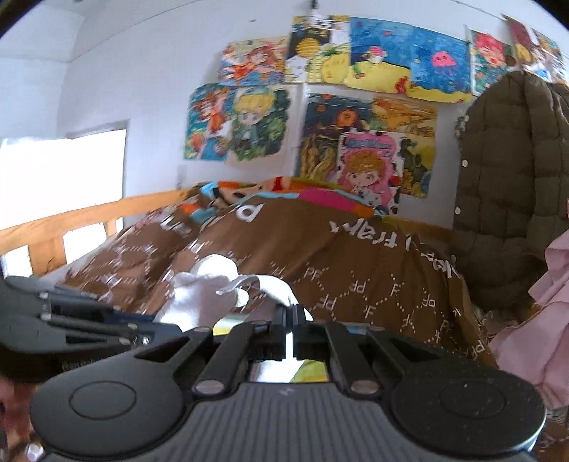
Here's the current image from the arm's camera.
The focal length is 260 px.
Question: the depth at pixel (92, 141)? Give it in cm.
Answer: ~137.8cm

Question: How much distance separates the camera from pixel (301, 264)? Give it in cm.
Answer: ~53.6cm

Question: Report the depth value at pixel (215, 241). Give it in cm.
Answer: ~58.3cm

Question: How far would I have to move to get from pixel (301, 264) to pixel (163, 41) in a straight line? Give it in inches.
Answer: ~58.6in

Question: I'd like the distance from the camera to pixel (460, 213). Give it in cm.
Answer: ~62.3cm

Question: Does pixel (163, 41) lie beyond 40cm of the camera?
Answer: Yep

